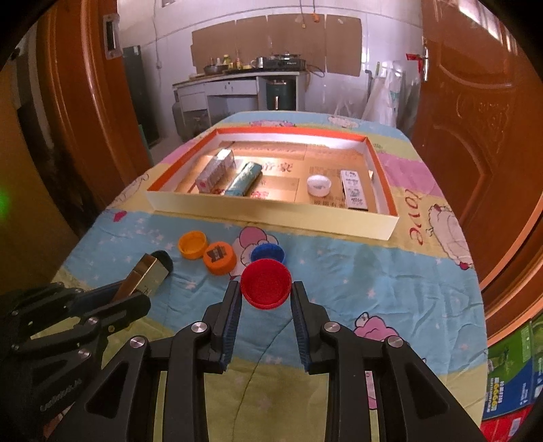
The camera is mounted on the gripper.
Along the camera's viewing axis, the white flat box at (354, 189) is 0.24 m out.
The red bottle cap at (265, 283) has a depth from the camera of 0.12 m.
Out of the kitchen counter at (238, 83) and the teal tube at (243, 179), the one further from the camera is the kitchen counter.
